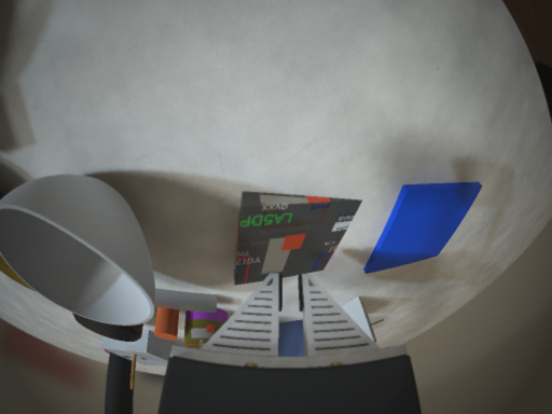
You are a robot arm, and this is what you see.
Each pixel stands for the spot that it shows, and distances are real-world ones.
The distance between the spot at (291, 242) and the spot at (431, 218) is 11.9 cm.
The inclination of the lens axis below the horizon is 48 deg.
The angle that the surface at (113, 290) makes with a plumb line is 22 deg.
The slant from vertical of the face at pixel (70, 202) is 13 deg.
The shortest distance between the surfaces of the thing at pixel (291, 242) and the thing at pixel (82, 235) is 5.1 cm.
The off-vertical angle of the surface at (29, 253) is 16 deg.
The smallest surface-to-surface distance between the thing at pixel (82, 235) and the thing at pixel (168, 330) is 6.8 cm.
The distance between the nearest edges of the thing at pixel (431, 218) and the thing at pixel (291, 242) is 2.9 cm.
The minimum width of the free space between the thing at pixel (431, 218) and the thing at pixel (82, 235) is 15.5 cm.
